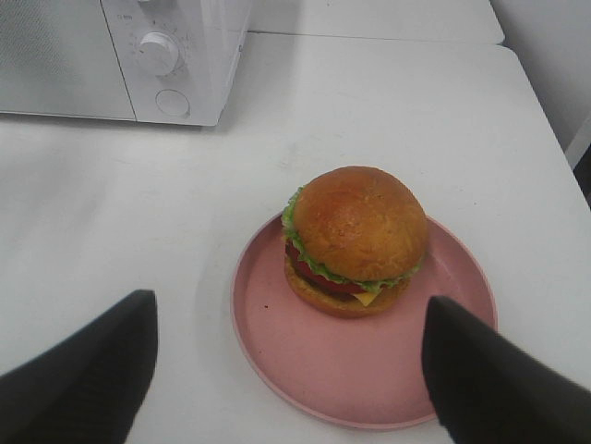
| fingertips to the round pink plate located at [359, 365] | 9.8 inches |
